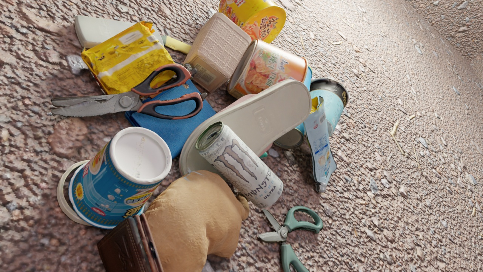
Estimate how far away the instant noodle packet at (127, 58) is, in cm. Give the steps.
Edge pixels: (96, 79), (164, 46)
Real span across the line of sight: about 11.9 cm
Span in pixels = sqrt((164 - 96)^2 + (79 - 46)^2) = 76 px
Focal length: about 350 px
Distance = focal length * real span / span in pixels = 350 * 11.9 / 76 = 54.8 cm
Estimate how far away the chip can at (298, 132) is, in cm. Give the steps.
Edge pixels: (311, 68), (277, 146)
Real span across the line of sight: about 18.7 cm
Span in pixels = sqrt((311 - 277)^2 + (146 - 68)^2) = 85 px
Distance = focal length * real span / span in pixels = 350 * 18.7 / 85 = 77.0 cm
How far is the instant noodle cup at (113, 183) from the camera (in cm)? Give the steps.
Edge pixels: (79, 217), (165, 141)
Real span across the line of sight: about 13.5 cm
Span in pixels = sqrt((165 - 79)^2 + (217 - 141)^2) = 115 px
Distance = focal length * real span / span in pixels = 350 * 13.5 / 115 = 41.1 cm
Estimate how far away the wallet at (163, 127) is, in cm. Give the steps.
Edge pixels: (191, 80), (147, 129)
Real span across the line of sight: about 10.7 cm
Span in pixels = sqrt((191 - 147)^2 + (129 - 80)^2) = 66 px
Distance = focal length * real span / span in pixels = 350 * 10.7 / 66 = 56.7 cm
